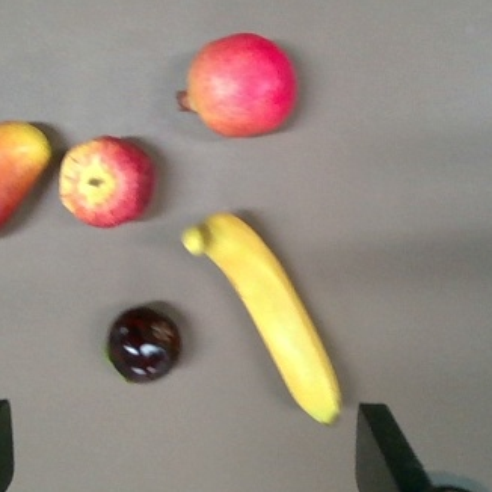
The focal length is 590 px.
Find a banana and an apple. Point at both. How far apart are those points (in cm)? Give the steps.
Banana: pixel (224, 239), depth ≈ 42.4 cm
Apple: pixel (106, 178), depth ≈ 42.5 cm
Difference in the image plane ≈ 9.6 cm
Depth difference = 42.5 − 42.4 = 0.1 cm
Straight-line distance = √(difference in the image plane² + depth difference²) = √(9.6² + 0.1²) = 9.6 cm
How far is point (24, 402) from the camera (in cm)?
52.3
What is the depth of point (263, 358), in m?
0.49
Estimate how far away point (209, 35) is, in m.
0.47
